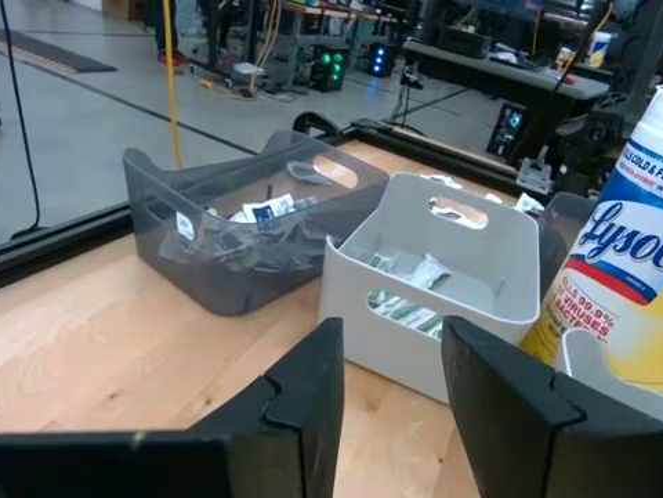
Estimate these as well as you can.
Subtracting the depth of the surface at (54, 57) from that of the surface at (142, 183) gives -3003 mm.
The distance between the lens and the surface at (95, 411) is 237 mm.
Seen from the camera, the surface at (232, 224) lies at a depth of 279 mm.
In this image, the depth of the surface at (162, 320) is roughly 305 mm.
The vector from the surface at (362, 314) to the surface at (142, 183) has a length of 179 mm.
